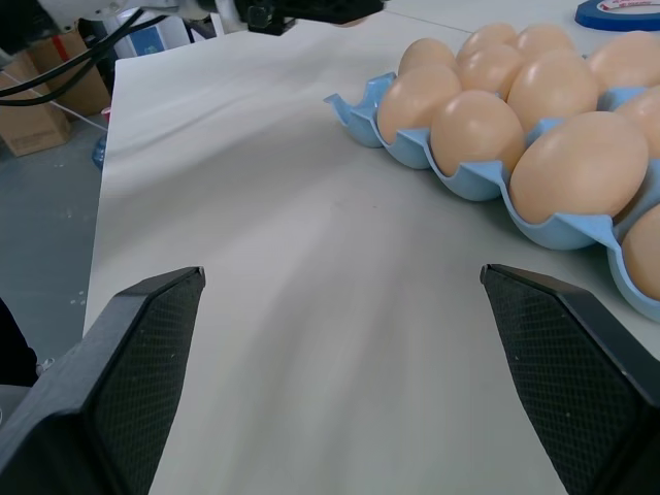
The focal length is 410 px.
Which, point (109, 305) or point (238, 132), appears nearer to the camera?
point (109, 305)

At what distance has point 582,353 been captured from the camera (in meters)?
0.07

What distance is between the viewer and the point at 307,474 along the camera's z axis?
4.92 inches

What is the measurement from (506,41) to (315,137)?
0.14 meters

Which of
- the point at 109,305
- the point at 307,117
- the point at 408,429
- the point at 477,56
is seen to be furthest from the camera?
the point at 307,117

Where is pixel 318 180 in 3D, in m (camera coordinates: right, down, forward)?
(-0.004, -0.041, 0.252)

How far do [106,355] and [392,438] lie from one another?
9.8 cm

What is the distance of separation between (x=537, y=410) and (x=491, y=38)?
0.892ft

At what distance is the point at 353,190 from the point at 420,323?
0.341ft

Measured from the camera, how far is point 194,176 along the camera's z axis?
0.28m

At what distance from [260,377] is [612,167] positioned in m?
0.15

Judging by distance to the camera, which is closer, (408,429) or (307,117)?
(408,429)

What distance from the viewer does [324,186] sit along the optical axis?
247mm

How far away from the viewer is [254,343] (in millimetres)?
166

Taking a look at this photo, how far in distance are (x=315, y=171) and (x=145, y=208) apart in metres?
0.11

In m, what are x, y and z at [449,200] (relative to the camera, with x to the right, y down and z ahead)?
(0.067, -0.025, 0.218)

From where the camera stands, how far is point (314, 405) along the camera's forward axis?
0.14m

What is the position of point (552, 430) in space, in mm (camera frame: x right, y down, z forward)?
(41, 33, 73)

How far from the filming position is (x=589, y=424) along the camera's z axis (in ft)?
0.21

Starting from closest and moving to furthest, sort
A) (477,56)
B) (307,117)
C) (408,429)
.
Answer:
(408,429) < (477,56) < (307,117)

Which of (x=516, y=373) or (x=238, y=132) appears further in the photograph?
(x=238, y=132)

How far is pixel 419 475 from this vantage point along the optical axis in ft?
0.39

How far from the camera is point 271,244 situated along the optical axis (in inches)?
8.33
